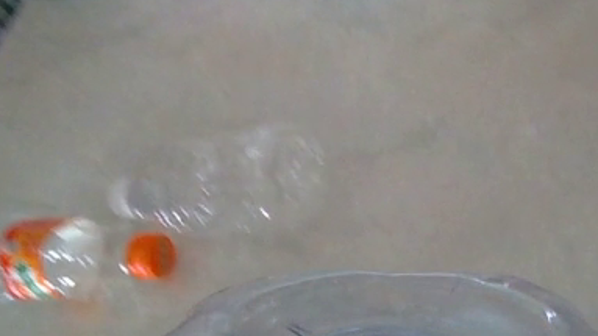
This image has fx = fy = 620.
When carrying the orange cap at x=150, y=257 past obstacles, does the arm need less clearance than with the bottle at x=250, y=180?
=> Yes
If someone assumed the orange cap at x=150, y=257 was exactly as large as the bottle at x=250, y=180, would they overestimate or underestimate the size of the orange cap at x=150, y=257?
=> Overestimate
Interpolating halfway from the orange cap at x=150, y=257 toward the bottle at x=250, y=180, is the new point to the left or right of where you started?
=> Right
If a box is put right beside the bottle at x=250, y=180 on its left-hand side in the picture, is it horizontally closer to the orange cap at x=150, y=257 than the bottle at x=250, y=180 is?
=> Yes
